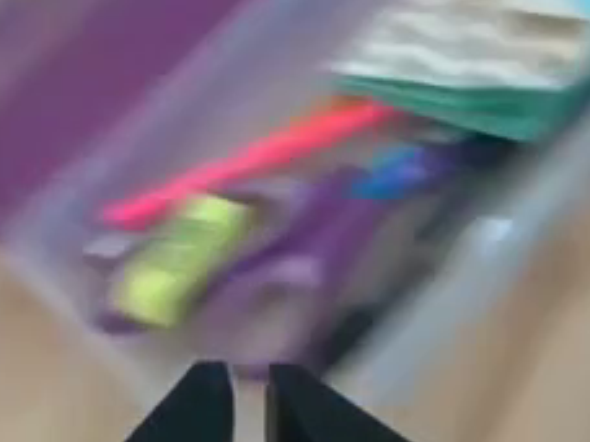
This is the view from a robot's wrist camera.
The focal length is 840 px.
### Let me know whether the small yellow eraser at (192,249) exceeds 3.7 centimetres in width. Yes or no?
no

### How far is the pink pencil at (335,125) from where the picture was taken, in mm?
Roughly 286 millimetres from the viewpoint.

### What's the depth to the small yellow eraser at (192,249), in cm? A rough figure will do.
26 centimetres or so.

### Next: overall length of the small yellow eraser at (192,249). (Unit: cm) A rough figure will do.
About 5 centimetres.

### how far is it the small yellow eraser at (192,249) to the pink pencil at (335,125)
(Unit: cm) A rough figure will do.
Looks like 7 centimetres.

